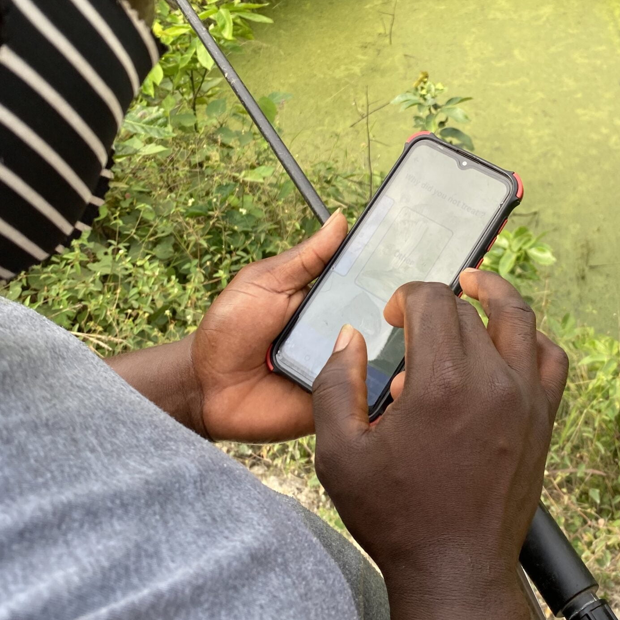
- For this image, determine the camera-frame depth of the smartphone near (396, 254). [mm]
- The smartphone near (396, 254) sits about 465 millimeters away.
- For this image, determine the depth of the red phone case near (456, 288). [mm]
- The red phone case near (456, 288) sits about 441 millimeters away.
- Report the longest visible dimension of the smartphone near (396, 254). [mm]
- Somewhere around 148 millimeters.
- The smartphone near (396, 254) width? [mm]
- I'd put it at 63 millimeters.
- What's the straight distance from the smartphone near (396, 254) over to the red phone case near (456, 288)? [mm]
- My estimate is 42 millimeters.
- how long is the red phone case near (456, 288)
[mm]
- It comes to about 149 millimeters.
